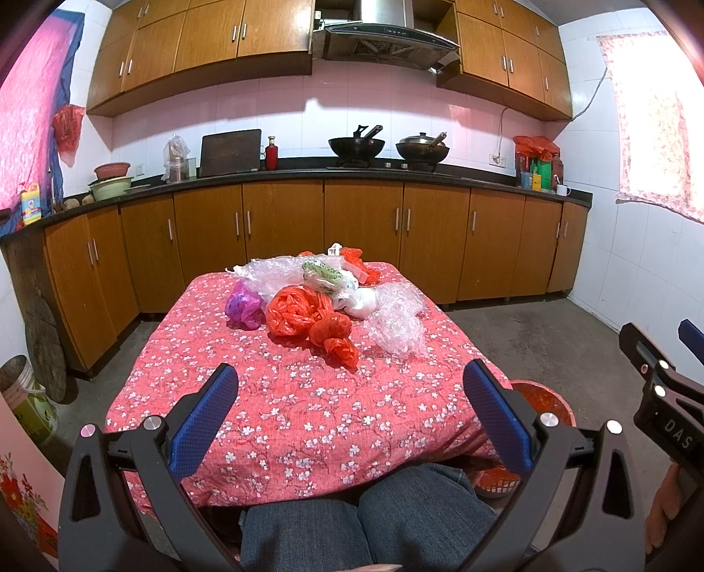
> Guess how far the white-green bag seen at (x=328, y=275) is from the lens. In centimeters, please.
approx. 44cm
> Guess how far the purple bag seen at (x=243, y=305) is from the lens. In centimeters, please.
approx. 42cm
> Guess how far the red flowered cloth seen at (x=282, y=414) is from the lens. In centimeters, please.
approx. 27cm
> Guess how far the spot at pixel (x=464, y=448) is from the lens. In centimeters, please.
approx. 29cm
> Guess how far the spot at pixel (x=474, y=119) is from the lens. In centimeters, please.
approx. 162cm
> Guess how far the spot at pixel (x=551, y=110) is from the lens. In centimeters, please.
approx. 131cm
